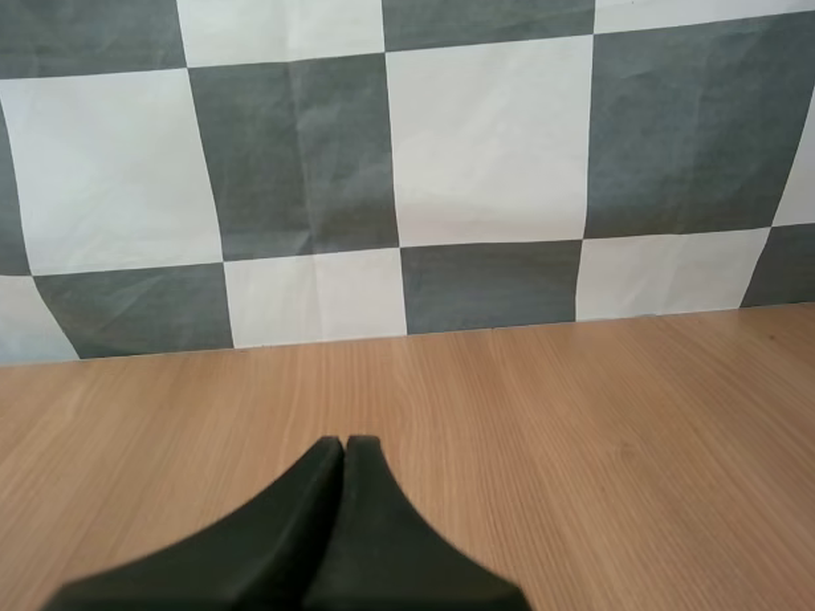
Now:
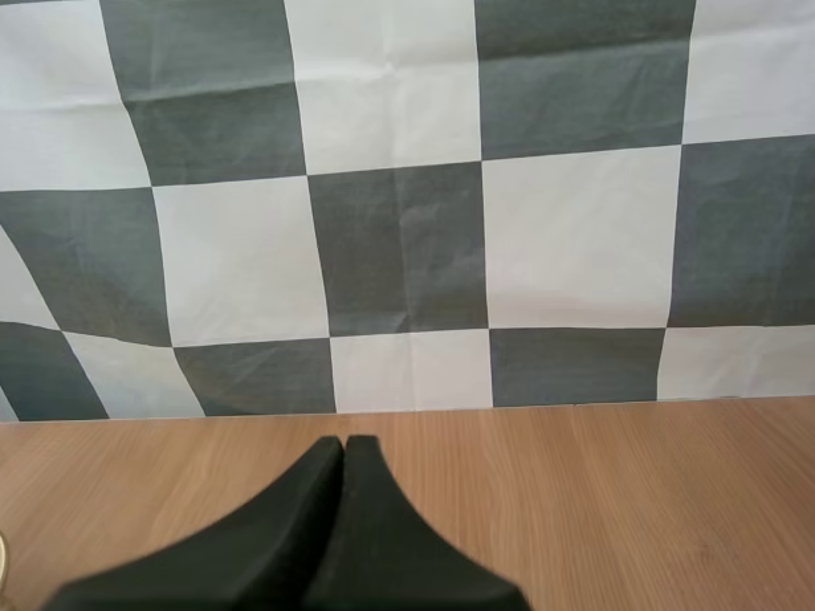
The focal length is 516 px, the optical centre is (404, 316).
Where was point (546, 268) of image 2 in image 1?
[458, 175]
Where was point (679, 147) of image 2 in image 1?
[591, 37]
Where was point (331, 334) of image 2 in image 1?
[225, 258]
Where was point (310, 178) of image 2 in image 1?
[192, 71]
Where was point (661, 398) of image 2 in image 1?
[580, 318]
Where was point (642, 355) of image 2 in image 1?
[559, 272]
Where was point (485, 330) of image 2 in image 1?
[396, 249]
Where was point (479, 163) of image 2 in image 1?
[382, 55]
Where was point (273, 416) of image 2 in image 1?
[160, 355]
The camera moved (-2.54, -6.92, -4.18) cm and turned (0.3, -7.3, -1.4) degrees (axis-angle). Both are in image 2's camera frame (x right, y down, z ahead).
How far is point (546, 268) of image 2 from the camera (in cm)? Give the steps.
Same point in image 1: (458, 175)
Lens distortion: small
With the camera's turn undone = (458, 175) rotated by (-0.3, 7.3, 1.4) degrees = (529, 177)
Shift in y = 177 - 268 = -91 px
Pixels from centre = 177 - 316 = -139 px
Depth = (focal length · move down - pixels from centre · move ahead) / shift = (516 · (-6.92) - (-139) · (-4.18)) / (-91) = (-3570.72 - 581.02) / (-91) = -4151.74 / (-91) = 45.6 cm
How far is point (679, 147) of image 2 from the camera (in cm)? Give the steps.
Same point in image 1: (591, 37)
Lens distortion: small
With the camera's turn undone = (591, 37) rotated by (-0.3, 7.3, 1.4) degrees = (676, 30)
Shift in y = 30 - 147 = -117 px
Pixels from centre = 30 - 316 = -286 px
Depth = (focal length · move down - pixels from centre · move ahead) / shift = (516 · (-6.92) - (-286) · (-4.18)) / (-117) = (-3570.72 - 1195.48) / (-117) = -4766.2 / (-117) = 40.7 cm
